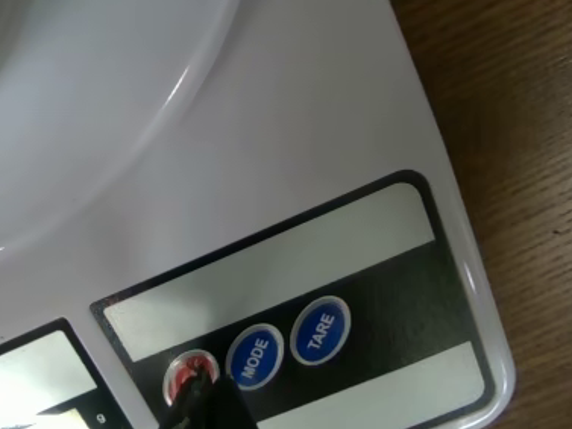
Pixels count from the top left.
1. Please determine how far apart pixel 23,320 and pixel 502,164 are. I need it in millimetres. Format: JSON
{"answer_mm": 108}
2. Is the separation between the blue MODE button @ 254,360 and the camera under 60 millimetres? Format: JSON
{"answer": false}
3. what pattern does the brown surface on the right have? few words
wood grain
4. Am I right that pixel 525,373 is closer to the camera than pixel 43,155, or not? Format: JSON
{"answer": false}
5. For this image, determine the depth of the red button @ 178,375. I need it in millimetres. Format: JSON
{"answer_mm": 98}
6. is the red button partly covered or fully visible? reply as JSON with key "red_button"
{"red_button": "partly covered"}
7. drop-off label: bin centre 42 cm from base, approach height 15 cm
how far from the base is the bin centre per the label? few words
42 cm
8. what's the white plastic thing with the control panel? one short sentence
It's a digital weighing scale.
